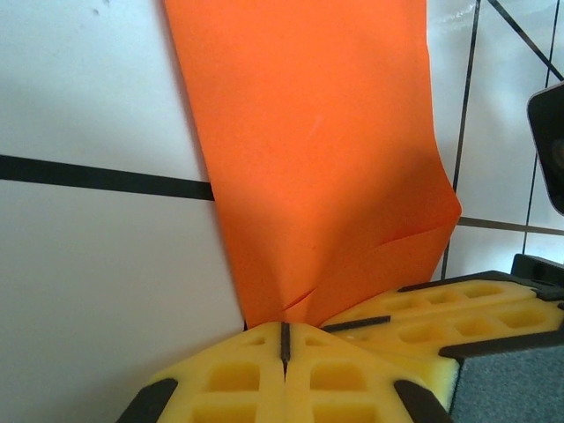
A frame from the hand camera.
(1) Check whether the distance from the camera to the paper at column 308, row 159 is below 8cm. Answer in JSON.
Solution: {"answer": false}
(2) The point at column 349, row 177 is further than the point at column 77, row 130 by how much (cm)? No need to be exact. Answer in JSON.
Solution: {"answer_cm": 4}
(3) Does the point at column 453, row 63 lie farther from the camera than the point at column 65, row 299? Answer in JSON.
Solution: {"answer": true}
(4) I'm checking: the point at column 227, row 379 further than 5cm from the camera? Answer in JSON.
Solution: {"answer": true}
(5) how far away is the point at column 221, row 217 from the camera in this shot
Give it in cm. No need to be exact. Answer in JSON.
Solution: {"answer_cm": 8}
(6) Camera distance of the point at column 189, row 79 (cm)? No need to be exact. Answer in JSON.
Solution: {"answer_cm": 7}
